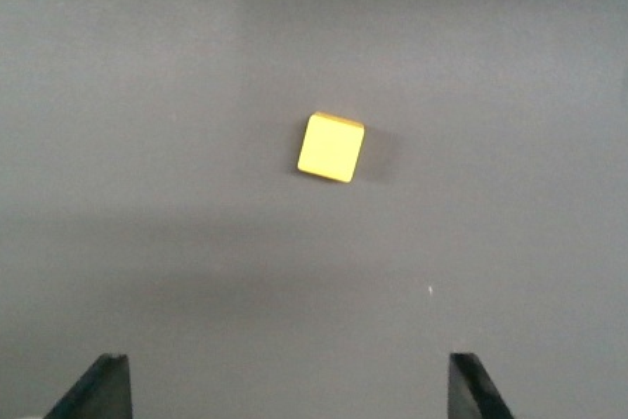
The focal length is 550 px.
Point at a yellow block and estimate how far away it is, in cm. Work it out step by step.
Location: (330, 149)
Opposite edges: (323, 175), (338, 118)
Size in the image = sqrt((338 - 323)**2 + (175 - 118)**2) = 59 px
True size ~ 5.5 cm
Depth = focal length * true size / size in the image = 550 * 5.5 / 59 = 51.3 cm
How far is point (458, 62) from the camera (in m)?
0.510
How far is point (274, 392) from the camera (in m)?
0.579
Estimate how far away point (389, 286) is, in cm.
55.2
